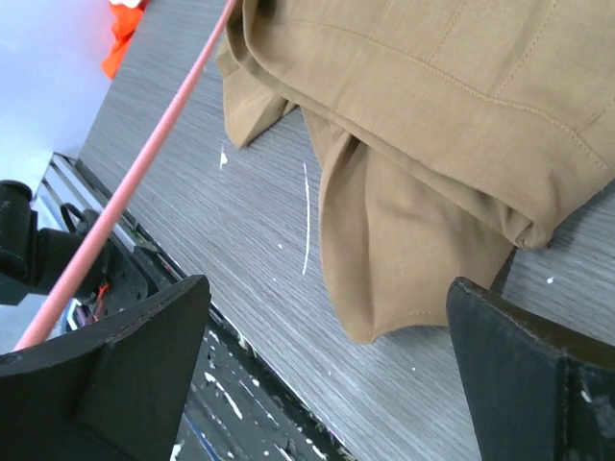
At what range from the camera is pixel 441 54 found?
0.204m

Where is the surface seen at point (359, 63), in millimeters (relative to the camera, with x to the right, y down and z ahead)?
(29, -92, 228)

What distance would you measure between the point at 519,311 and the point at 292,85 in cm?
18.6

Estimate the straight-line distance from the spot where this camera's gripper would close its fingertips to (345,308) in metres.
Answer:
0.061

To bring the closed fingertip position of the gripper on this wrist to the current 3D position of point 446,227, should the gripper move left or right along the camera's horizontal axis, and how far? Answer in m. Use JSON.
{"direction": "right", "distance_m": 0.058}

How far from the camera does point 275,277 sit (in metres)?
0.284

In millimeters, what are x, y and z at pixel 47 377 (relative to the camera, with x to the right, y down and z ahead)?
(-42, 24, 69)

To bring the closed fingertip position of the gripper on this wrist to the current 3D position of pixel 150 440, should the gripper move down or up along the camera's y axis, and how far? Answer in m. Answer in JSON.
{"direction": "down", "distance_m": 0.032}

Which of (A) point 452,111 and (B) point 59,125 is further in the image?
(B) point 59,125

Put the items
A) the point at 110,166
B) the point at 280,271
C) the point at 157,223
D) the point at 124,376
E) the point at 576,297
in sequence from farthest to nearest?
the point at 110,166
the point at 157,223
the point at 280,271
the point at 576,297
the point at 124,376

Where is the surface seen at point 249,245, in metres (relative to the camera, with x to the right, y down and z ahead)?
(-0.042, 0.011, 0.310)

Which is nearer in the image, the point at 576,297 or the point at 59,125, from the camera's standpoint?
the point at 576,297

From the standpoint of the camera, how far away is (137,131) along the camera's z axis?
0.485 metres

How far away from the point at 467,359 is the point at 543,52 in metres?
0.135

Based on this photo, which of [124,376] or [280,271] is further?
[280,271]

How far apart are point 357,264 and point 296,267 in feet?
0.237

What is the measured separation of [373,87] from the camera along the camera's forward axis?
8.69 inches

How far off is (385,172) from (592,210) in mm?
97

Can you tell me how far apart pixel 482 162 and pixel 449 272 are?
5.0 centimetres

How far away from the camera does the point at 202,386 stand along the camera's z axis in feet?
1.000

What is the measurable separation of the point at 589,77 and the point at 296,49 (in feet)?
0.532

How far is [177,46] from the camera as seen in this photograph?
0.473 meters

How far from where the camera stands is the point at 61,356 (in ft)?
0.259

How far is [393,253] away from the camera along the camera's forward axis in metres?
0.202

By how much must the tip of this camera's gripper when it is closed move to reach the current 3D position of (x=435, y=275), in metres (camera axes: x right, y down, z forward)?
(0.052, 0.000, 0.035)

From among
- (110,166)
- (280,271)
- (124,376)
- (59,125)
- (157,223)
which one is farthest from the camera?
(59,125)

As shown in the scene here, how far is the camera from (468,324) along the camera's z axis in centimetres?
12.2
